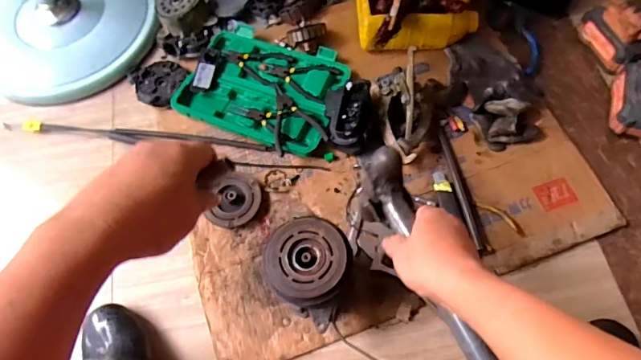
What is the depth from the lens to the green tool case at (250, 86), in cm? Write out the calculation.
Opposite edges: (181, 83), (325, 139)
Actual span across the line of sight ≈ 28.7 cm
Span in pixels = √((325 − 181)² + (139 − 83)²) = 155 px
Focal length ≈ 450 px
Depth = focal length × actual span / span in pixels = 450 × 28.7 / 155 = 83.3 cm
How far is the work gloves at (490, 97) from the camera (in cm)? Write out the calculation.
Opposite edges: (452, 44), (529, 141)
Actual span across the line of sight ≈ 22.4 cm
Span in pixels = √((529 − 452)² + (141 − 44)²) = 124 px
Depth = focal length × actual span / span in pixels = 450 × 22.4 / 124 = 81.3 cm
